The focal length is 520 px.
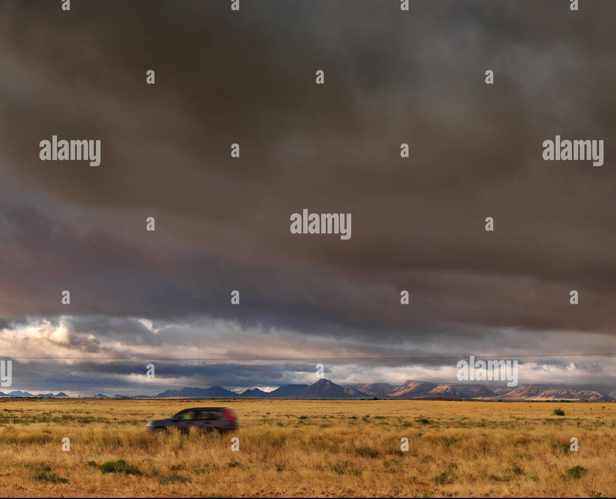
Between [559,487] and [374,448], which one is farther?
[374,448]

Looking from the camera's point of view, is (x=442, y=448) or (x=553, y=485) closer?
(x=553, y=485)

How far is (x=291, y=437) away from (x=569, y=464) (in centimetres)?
1196

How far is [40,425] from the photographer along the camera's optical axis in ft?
115

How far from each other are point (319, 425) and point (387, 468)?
23.0 metres

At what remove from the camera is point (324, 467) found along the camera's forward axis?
56.8 ft

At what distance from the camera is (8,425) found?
1370 inches

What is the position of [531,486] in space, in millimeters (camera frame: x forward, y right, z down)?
(14346, 6193, 6589)

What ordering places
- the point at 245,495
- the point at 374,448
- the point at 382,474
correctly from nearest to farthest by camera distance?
the point at 245,495
the point at 382,474
the point at 374,448

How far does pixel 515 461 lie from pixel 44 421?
39946 millimetres

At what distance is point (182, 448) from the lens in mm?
21010

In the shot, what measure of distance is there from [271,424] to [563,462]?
2345 centimetres

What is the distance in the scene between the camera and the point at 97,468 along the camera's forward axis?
17.0 metres

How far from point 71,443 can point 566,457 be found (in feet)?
66.9

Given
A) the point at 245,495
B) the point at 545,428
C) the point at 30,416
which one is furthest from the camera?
the point at 30,416

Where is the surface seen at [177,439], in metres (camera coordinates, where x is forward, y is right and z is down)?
(21.93, -5.43, 7.92)

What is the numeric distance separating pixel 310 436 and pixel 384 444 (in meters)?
3.77

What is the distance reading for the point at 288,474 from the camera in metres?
15.8

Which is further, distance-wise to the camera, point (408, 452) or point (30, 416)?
point (30, 416)

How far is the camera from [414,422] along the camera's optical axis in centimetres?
4595

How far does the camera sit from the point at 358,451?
20820 mm

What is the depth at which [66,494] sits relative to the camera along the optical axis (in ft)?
44.5

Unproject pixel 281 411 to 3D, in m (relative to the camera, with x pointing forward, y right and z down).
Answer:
(78.60, -3.95, 24.30)
